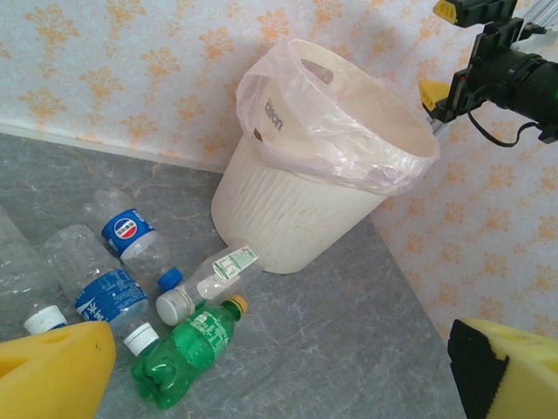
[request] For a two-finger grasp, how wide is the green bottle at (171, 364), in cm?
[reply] Around 5.9 cm across.
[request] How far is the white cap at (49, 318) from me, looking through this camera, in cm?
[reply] 33.0 cm, roughly.
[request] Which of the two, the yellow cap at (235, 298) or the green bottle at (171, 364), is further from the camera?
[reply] It's the yellow cap.
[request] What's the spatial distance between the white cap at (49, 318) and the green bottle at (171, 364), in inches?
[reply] The distance is about 5.0 in.
